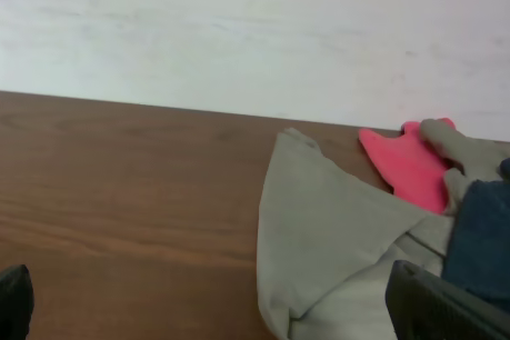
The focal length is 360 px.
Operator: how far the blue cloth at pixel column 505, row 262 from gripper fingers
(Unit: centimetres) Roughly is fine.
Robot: 33
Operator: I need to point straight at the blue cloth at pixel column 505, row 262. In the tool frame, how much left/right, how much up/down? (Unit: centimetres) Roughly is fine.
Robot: right by 25, down by 13
